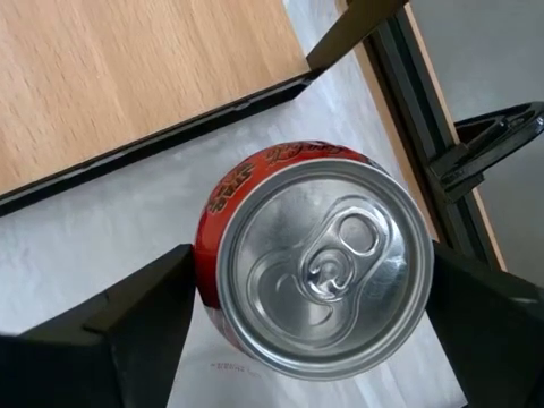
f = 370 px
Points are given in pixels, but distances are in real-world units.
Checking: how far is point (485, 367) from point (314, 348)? 3.8 centimeters
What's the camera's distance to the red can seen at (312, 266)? 9.2 centimeters
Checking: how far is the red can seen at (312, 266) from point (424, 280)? 2.8 centimeters
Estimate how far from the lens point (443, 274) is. 9.0 centimeters
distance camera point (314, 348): 9.1 centimeters
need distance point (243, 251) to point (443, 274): 5.0 centimeters
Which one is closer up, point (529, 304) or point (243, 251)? point (529, 304)
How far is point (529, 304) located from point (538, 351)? 0.8 centimeters
